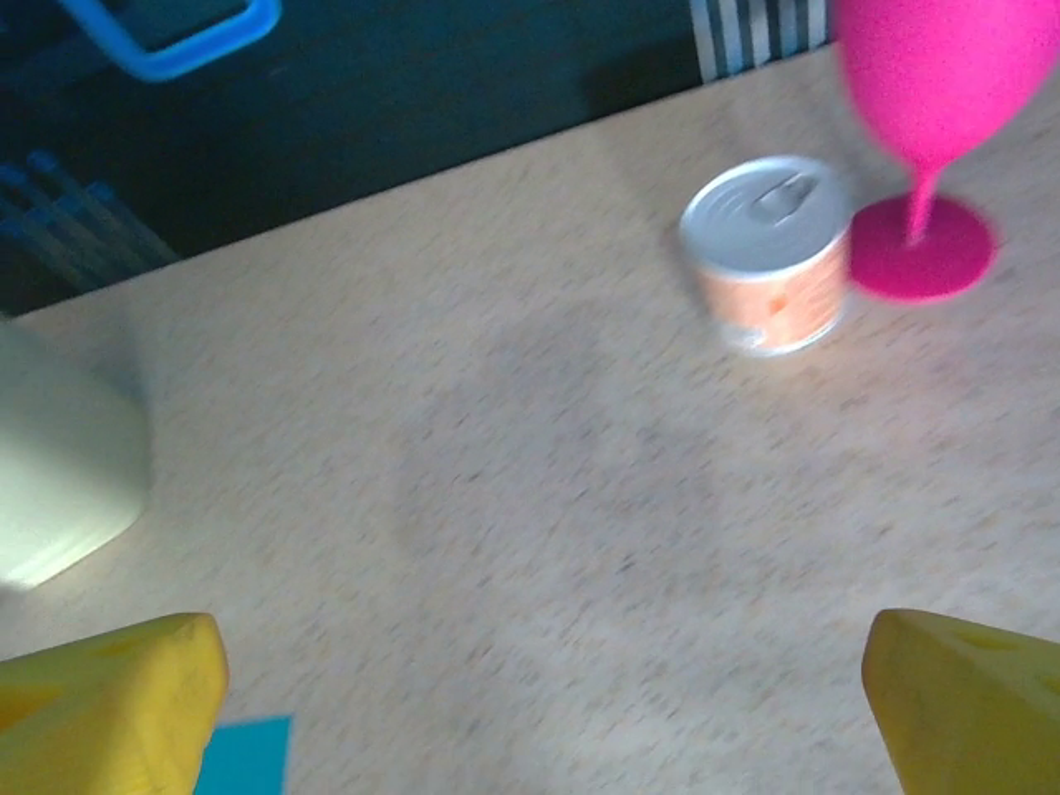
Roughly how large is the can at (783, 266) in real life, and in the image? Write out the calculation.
Real size ≈ 9.7 cm
Endpoints: (742, 164), (814, 340)
Size in pixels = √((814 - 742)² + (340 - 164)²) = 190 px
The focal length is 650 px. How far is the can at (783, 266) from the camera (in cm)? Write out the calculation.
Distance from the camera = focal length · real size / size in pixels = 650 · 9.7 / 190 = 33.2 cm
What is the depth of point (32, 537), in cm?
42.0
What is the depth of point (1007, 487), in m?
0.272
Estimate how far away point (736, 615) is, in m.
0.284
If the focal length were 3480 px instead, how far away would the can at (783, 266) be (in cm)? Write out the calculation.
Distance from the camera = focal length · real size / size in pixels = 3480 · 9.7 / 190 = 177.7 cm
